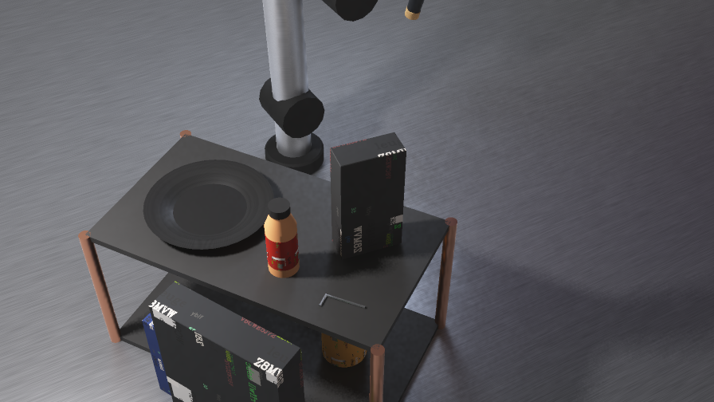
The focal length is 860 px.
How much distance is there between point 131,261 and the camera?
158.5 centimetres

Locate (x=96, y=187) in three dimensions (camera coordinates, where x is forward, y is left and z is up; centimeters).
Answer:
(173.0, 52.1, 2.8)

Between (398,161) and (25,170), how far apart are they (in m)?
0.952

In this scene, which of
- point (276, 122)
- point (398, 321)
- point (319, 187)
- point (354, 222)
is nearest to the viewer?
point (354, 222)

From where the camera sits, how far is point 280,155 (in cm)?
174.8

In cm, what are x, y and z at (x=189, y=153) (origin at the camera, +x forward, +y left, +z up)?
(142.2, 27.6, 7.8)

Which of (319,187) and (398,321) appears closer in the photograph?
(319,187)

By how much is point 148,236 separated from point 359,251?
0.316 metres

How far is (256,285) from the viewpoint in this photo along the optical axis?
1.215 meters

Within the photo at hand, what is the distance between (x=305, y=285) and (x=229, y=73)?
0.927 m

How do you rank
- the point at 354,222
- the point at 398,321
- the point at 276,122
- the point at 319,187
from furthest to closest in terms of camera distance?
the point at 276,122, the point at 398,321, the point at 319,187, the point at 354,222

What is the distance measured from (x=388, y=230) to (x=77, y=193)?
76.5 centimetres

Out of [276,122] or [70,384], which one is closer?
[70,384]

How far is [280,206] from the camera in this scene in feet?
3.794

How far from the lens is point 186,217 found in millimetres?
1308

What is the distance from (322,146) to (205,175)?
0.443 meters

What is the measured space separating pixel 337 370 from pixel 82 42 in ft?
3.800

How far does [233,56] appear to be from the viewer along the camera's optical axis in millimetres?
2066

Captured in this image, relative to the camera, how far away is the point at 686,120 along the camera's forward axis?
1.893 m

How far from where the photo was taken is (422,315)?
4.861 feet

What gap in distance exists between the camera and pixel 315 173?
176.2 centimetres

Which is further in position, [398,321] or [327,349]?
[398,321]

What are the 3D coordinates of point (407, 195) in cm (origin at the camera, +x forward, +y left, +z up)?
(171.6, -10.0, 1.2)
